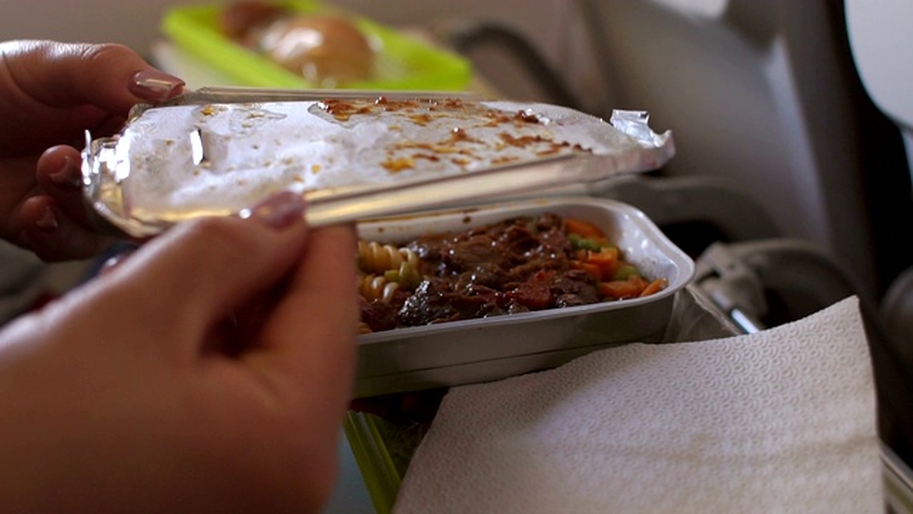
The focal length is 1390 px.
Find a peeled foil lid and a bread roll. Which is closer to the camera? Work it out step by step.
Peeled foil lid: at (353, 154), depth ≈ 38.3 cm
Bread roll: at (318, 49), depth ≈ 70.5 cm
Depths: 38.3 < 70.5
Closer to the camera: peeled foil lid
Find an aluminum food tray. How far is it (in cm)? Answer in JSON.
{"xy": [524, 329], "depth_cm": 41.7}
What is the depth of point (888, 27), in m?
0.481
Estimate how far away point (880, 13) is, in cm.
48.3
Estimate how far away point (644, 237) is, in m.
0.486
